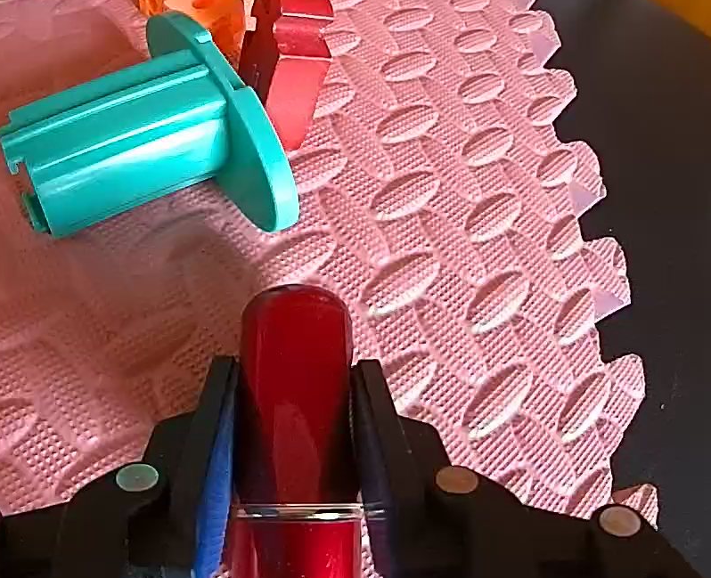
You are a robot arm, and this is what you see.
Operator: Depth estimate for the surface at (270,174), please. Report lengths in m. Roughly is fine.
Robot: 0.12 m from the camera.
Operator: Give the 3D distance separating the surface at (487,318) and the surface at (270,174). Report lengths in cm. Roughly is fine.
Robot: The distance is about 8 cm.
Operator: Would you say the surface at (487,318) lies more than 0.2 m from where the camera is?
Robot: no
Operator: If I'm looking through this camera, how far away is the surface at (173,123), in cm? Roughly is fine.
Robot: Approximately 12 cm.
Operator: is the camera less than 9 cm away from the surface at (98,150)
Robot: no
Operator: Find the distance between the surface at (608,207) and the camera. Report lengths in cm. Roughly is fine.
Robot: Approximately 22 cm.
